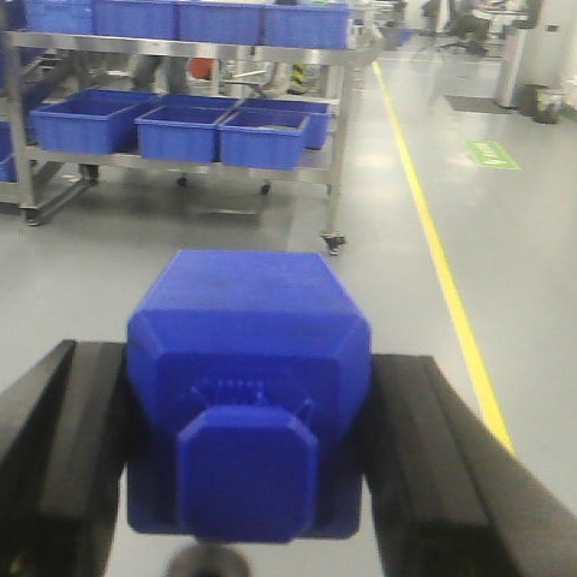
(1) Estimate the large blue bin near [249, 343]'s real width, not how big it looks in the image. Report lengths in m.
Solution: 0.038 m
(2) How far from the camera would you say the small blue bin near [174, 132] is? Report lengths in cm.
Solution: 240.7 cm
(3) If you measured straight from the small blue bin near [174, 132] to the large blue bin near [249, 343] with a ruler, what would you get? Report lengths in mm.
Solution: 2387 mm
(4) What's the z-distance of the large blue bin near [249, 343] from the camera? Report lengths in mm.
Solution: 93 mm
